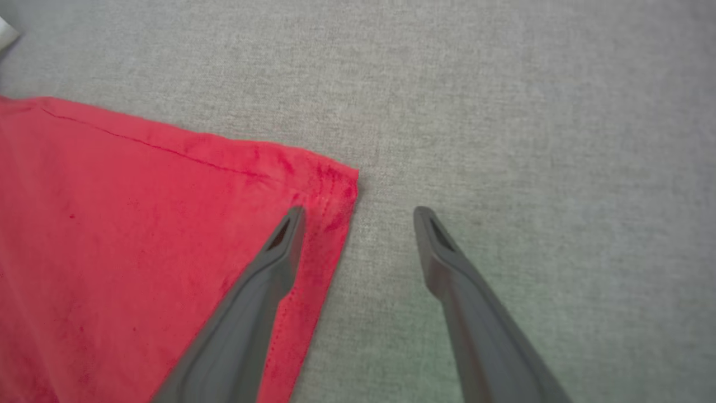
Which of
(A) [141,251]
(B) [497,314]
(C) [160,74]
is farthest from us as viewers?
(C) [160,74]

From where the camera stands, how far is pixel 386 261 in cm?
11.2

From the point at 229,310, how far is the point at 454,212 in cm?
8.9

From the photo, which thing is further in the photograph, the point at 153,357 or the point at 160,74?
the point at 160,74

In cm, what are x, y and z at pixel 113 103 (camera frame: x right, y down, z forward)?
(-14.2, -5.6, 15.4)

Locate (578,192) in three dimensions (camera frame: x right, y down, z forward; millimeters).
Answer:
(92, -3, 111)

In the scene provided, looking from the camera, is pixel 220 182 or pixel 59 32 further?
pixel 59 32

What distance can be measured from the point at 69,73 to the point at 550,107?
28.5 cm

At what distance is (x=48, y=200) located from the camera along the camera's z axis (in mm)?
139

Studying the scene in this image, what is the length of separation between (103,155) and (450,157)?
7.04 inches

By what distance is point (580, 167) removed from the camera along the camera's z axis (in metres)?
0.114

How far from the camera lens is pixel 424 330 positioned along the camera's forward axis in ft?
0.344

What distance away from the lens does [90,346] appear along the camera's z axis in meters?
0.118

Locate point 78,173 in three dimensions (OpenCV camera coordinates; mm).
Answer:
(-150, -14, 142)

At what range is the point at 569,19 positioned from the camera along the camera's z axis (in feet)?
0.450

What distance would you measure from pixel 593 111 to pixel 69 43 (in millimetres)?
323

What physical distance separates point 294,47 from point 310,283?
0.125m

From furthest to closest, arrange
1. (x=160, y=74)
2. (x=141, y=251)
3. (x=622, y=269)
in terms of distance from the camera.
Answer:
(x=160, y=74) → (x=141, y=251) → (x=622, y=269)

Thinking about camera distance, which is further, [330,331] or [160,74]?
[160,74]

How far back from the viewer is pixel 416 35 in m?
0.144

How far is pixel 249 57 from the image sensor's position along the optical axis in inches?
5.98

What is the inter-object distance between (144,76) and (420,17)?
0.163 metres

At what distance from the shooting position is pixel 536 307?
102 mm
